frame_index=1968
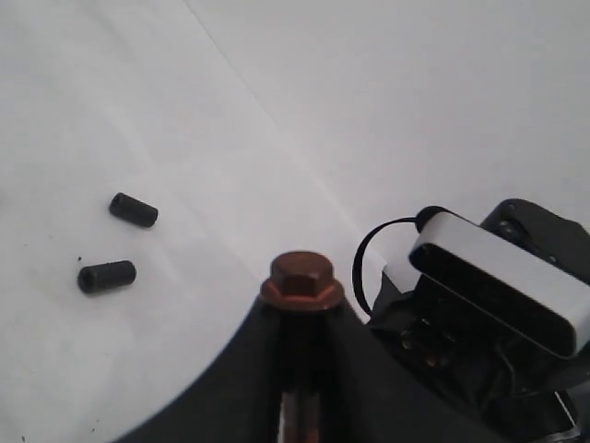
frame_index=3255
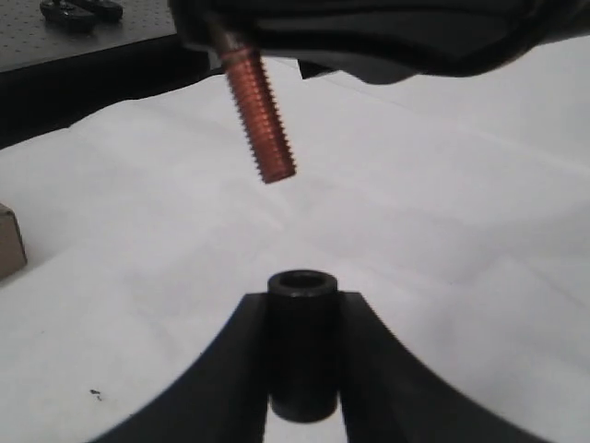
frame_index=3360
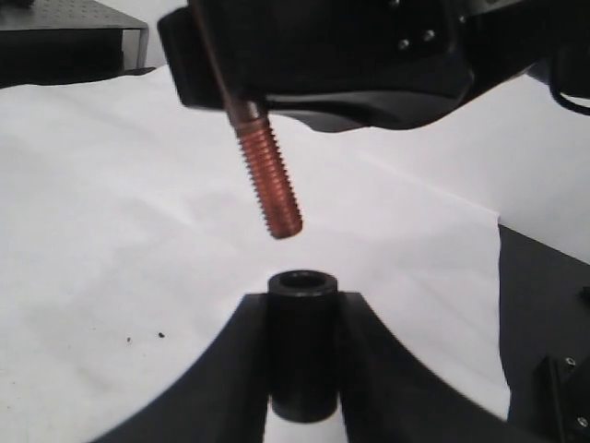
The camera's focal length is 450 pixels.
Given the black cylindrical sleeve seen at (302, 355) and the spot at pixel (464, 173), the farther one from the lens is the spot at pixel (464, 173).
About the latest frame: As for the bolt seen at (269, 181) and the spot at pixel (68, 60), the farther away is the spot at pixel (68, 60).
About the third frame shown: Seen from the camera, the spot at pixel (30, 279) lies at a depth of 31.4 centimetres.
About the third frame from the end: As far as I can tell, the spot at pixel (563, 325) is 16.6 centimetres from the camera.
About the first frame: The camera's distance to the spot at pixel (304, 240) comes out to 58.0 centimetres.
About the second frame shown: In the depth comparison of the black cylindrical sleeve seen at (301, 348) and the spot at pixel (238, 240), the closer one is the black cylindrical sleeve seen at (301, 348).
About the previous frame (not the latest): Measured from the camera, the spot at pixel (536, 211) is 49.9 centimetres away.
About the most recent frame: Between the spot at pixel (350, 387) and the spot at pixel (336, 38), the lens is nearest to the spot at pixel (350, 387).
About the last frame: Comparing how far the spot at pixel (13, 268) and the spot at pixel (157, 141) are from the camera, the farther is the spot at pixel (157, 141).
